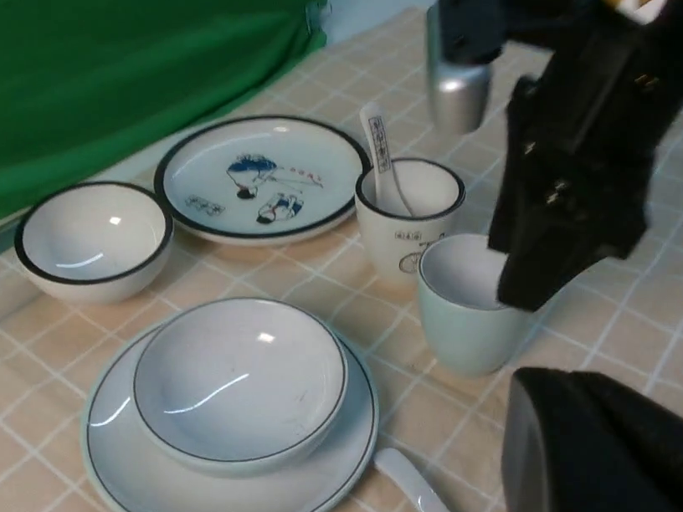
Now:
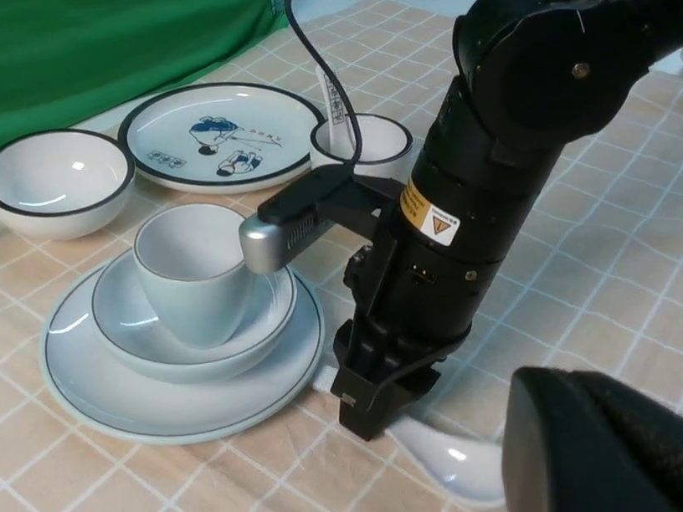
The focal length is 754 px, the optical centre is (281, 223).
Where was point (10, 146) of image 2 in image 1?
[45, 204]
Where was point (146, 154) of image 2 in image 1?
[183, 200]
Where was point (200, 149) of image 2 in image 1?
[238, 193]
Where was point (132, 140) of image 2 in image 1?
[169, 187]
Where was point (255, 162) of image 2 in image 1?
[296, 207]
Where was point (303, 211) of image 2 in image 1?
moved
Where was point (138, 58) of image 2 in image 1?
[172, 93]
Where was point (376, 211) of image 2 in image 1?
moved
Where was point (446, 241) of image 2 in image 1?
moved
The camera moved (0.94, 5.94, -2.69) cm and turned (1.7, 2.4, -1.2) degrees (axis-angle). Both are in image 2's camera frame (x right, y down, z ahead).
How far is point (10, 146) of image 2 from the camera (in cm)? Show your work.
Match in image 1: (45, 204)
Lens distortion: small
Without the rotation = (45, 204) rotated by (-1.7, -2.4, 1.2) degrees = (10, 221)
Disparity in y = 221 − 146 = 75 px
Pixels from centre = 221 − 223 = -2 px
Depth = (focal length × move down − pixels from centre × move ahead) / disparity = (754 × 5.94 − (-2) × (-2.69)) / 75 = (4478.76 − 5.38) / 75 = 4473.38 / 75 = 59.6 cm
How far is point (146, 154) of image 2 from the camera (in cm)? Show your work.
Match in image 1: (183, 200)
Lens distortion: small
Without the rotation = (183, 200) rotated by (-1.7, -2.4, 1.2) degrees = (151, 220)
Disparity in y = 220 − 154 = 66 px
Pixels from centre = 220 − 223 = -3 px
Depth = (focal length × move down − pixels from centre × move ahead) / disparity = (754 × 5.94 − (-3) × (-2.69)) / 66 = (4478.76 − 8.07) / 66 = 4470.69 / 66 = 67.7 cm
